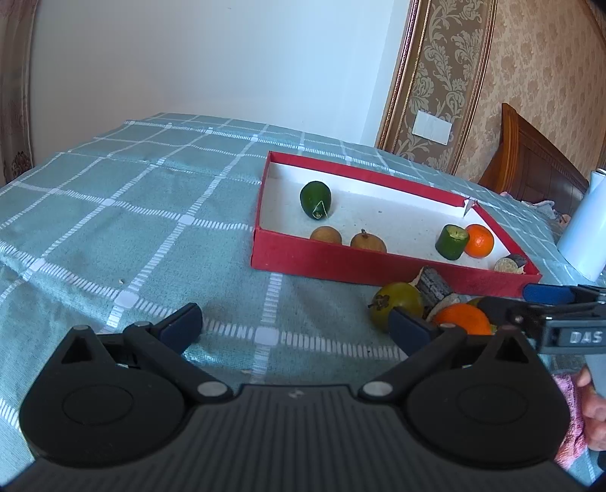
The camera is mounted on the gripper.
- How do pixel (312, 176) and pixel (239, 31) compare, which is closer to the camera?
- pixel (312, 176)
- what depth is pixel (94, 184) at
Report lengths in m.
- 0.251m
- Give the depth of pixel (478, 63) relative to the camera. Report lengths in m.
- 0.732m
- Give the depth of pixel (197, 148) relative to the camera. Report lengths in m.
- 0.401m
